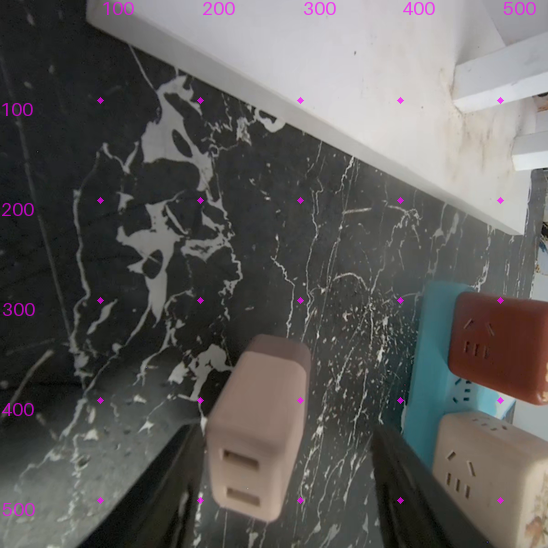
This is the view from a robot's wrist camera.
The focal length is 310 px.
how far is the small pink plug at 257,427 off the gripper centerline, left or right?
Left: 0.9 centimeters
